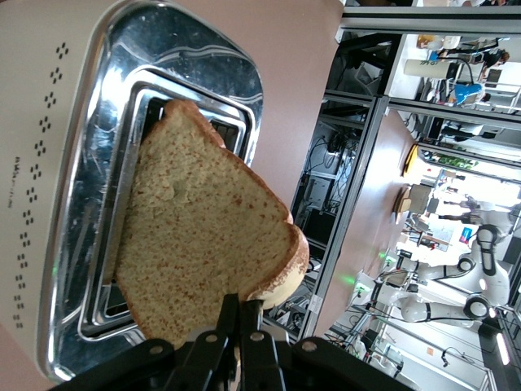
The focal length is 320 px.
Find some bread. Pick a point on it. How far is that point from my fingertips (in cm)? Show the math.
Where the fingertips would meet: pixel (241, 311), depth ~ 16.4 cm
Bread: pixel (199, 236), depth ~ 17.5 cm
Forward = object depth - fingertip depth = 17.5 - 16.4 = 1.1 cm
Right of the fingertips ~ -2.4 cm
Down from the fingertips ~ -3.8 cm
Straight-line distance = sqrt(forward**2 + right**2 + down**2) = sqrt(1.1**2 + (-2.4)**2 + (-3.8)**2) = 4.6 cm
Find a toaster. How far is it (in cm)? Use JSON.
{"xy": [49, 155], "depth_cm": 15.9}
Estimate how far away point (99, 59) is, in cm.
14.8
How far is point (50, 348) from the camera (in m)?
0.170
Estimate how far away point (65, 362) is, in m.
0.178
